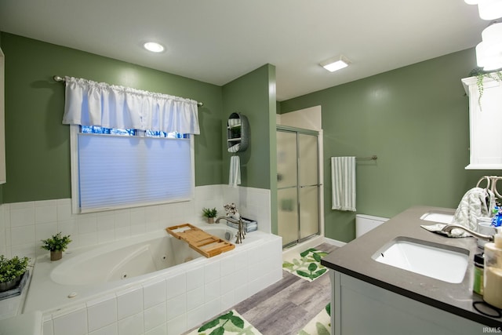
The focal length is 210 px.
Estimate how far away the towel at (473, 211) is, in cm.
146.6
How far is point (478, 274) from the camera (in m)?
0.78
